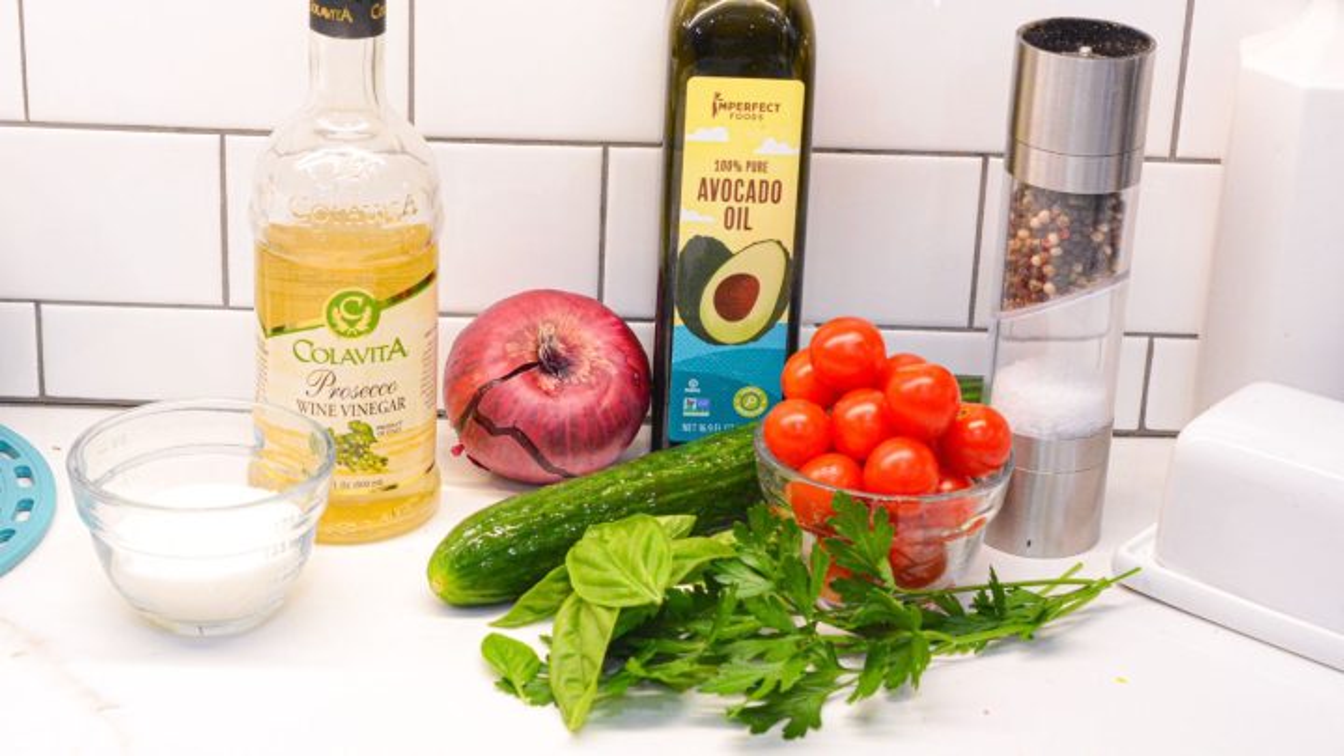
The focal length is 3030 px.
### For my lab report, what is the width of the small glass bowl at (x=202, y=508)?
Somewhere near 0.3 ft.

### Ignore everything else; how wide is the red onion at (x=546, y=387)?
Probably around 0.3 ft.

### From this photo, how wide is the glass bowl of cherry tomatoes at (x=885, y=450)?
Around 0.3 ft, I'd say.

